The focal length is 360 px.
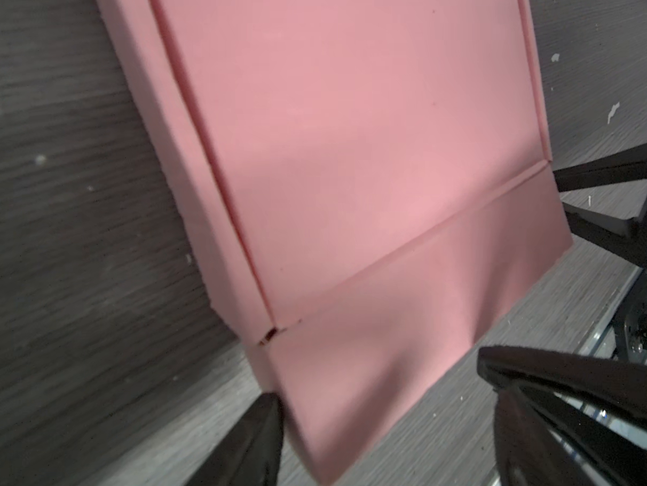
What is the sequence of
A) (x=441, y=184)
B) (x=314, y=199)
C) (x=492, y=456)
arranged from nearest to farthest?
(x=314, y=199) → (x=441, y=184) → (x=492, y=456)

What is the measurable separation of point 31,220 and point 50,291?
0.018 meters

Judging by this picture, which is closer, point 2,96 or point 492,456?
point 2,96

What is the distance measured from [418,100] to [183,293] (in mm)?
95

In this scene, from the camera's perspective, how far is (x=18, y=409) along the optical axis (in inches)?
4.32

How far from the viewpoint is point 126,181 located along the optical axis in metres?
0.114

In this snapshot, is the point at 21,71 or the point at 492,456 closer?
the point at 21,71

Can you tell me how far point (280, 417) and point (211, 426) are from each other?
1.76 inches

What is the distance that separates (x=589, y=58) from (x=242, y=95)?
0.306 metres

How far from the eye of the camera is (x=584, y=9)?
24.1 cm

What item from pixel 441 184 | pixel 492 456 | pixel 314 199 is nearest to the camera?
pixel 314 199

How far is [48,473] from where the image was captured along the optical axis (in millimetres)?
114

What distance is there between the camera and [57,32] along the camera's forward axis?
103 mm

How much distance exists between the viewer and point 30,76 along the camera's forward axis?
4.02 inches

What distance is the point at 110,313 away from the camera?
11.6cm

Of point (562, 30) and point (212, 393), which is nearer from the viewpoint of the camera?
point (212, 393)

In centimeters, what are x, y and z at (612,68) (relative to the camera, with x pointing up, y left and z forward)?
(14.6, -26.0, 27.2)

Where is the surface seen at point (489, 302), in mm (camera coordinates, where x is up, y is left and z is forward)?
(-21, -64, 129)

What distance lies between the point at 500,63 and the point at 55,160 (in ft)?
0.495

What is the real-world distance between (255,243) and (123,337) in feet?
0.184

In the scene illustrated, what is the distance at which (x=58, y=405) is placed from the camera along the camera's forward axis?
114 millimetres

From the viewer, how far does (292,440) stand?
100 millimetres

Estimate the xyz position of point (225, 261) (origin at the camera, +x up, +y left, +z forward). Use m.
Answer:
(-0.003, 0.022, 0.088)
